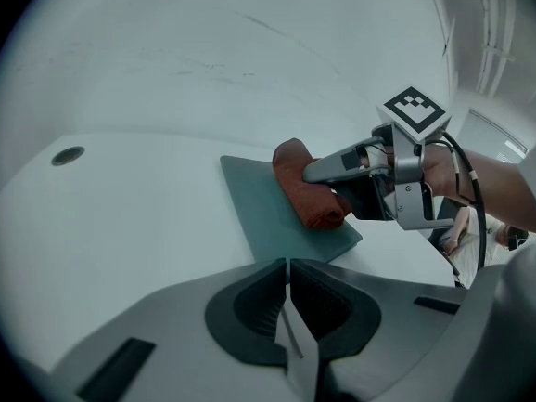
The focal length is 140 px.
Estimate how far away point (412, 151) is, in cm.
10.6
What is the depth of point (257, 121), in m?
0.366
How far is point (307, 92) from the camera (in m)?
0.376
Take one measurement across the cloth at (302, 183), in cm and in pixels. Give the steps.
Real size ≈ 14.7 cm
Edges: (276, 148), (336, 228)
Apparent size = √((336 - 276)² + (228 - 148)²) = 100 px
